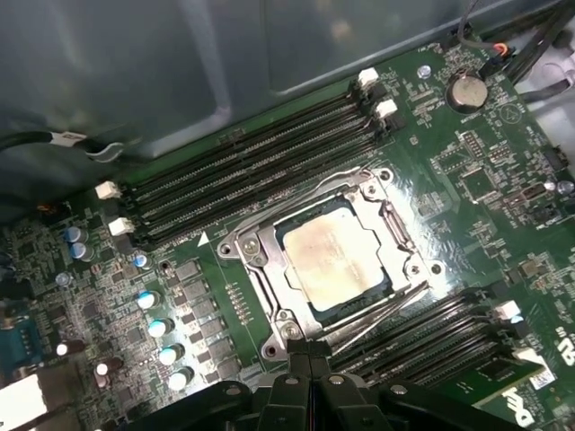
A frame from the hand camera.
(1) What's the camera's distance to the point at (560, 164)?
Solution: The point at (560, 164) sits about 20 cm away.
(2) I'm wondering how far the point at (402, 225) is from the metal-framed socket seen at (253, 254).
Solution: 8 cm or so.
(3) Let me know the depth of the metal-framed socket seen at (253, 254).
Solution: I'd estimate 18 cm.
(4) How far back from the lens is the cpu seen at (337, 260)?
Solution: The depth is 18 cm.
(5) What's the distance to the point at (187, 197) from the camera position?
Solution: 19 cm or so.
